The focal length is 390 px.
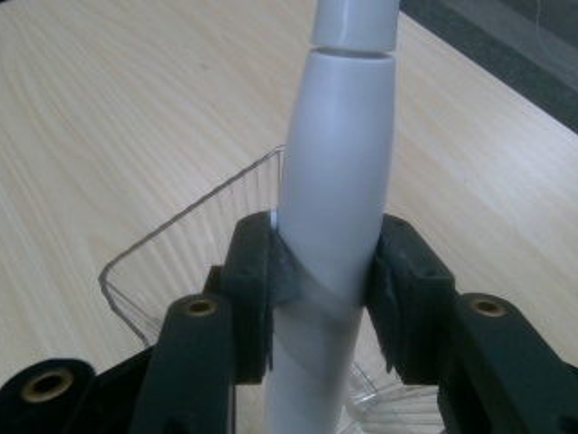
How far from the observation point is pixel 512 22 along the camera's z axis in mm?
1423

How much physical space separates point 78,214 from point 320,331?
0.23 metres

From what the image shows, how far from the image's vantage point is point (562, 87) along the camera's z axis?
1.28 meters

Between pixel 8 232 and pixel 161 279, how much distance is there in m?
0.11

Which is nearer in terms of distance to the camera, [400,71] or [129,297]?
[129,297]

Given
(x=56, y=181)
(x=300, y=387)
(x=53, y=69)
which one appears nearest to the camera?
(x=300, y=387)

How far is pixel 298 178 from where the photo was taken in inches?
3.37

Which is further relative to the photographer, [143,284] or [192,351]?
[143,284]

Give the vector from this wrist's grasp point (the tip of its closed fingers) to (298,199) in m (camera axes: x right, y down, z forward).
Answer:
(-0.005, -0.010, -0.026)

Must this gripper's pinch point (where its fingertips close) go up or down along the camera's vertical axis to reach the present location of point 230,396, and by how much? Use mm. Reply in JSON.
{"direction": "down", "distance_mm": 18}

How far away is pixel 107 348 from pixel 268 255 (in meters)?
0.19

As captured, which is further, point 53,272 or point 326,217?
point 53,272

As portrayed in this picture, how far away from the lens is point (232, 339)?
65 millimetres

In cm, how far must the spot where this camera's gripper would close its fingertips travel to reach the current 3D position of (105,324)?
17.7

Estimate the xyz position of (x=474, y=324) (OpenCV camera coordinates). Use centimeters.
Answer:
(3.1, 1.8, 6.5)

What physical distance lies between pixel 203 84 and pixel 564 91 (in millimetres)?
1372

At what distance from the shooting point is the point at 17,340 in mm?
225

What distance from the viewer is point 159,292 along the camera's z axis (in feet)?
0.80

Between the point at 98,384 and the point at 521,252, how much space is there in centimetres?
28.2

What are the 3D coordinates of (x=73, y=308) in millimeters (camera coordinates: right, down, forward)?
(-131, 55, 235)

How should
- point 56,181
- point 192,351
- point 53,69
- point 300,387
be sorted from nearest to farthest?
1. point 192,351
2. point 300,387
3. point 56,181
4. point 53,69

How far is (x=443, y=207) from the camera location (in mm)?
285

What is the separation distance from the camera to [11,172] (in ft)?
0.92

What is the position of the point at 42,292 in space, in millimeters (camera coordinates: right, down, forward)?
(-153, 46, 239)

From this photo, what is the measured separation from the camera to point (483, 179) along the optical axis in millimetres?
299

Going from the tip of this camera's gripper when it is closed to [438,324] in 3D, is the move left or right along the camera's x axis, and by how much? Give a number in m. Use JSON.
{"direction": "right", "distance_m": 0.021}

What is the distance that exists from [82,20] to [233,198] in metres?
0.25
